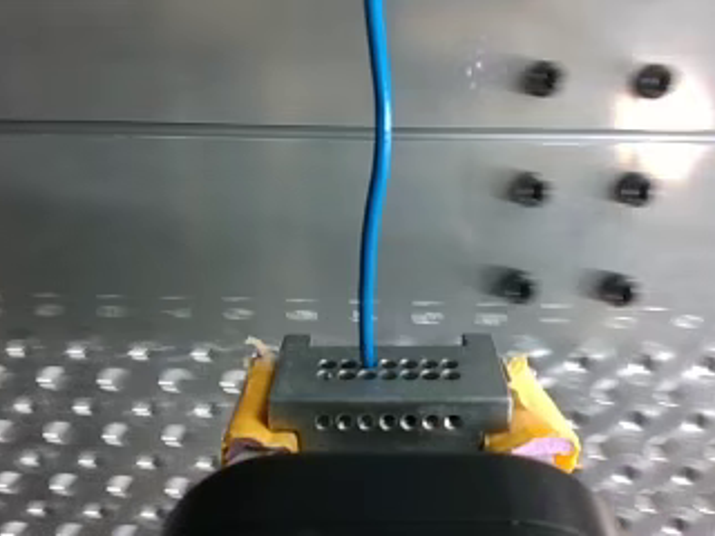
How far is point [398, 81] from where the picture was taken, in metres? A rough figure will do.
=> Estimated at 0.19 m.
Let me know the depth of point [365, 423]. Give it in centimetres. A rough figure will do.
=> Maybe 11 cm.
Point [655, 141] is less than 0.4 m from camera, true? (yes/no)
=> Yes
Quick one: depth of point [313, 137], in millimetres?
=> About 197 mm from the camera.
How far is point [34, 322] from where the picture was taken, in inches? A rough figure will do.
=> Estimated at 9 in.
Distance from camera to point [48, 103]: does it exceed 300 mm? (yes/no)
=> No
